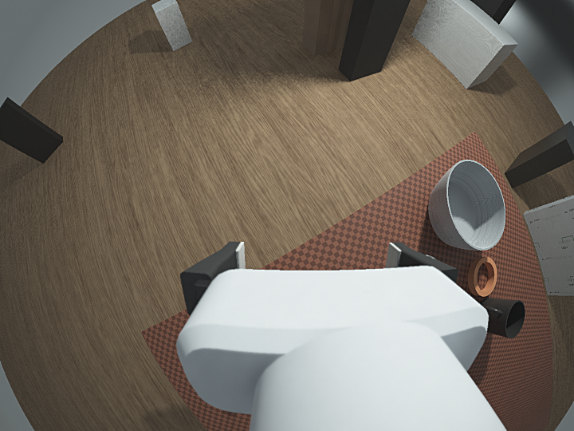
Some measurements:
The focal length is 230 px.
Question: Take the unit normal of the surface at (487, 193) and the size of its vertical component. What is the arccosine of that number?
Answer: ~81°

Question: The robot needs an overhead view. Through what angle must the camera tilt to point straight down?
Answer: ~12°

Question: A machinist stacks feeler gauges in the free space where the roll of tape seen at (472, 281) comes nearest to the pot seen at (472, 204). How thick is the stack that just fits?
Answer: ~5 cm

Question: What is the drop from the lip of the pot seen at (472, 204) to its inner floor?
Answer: ~9 cm

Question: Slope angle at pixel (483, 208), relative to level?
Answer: ~77°

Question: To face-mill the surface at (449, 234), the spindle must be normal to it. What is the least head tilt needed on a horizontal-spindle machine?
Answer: ~9°

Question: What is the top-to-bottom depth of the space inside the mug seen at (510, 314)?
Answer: ~11 cm

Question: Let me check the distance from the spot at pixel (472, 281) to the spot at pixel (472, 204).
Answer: ~20 cm

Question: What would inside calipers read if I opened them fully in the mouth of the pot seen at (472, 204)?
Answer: ~20 cm

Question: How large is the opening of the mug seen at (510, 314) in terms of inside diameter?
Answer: ~9 cm

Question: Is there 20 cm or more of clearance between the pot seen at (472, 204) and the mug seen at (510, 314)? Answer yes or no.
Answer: no

